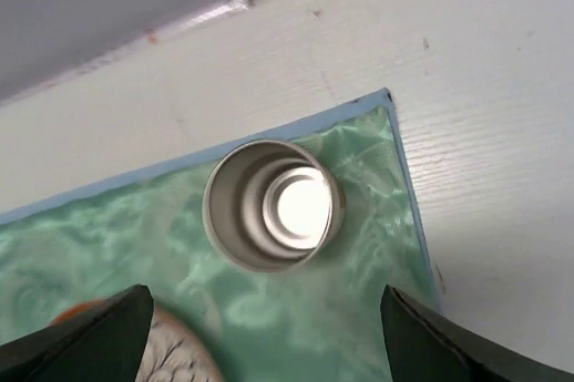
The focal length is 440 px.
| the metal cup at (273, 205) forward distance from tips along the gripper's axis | 6.0 inches |
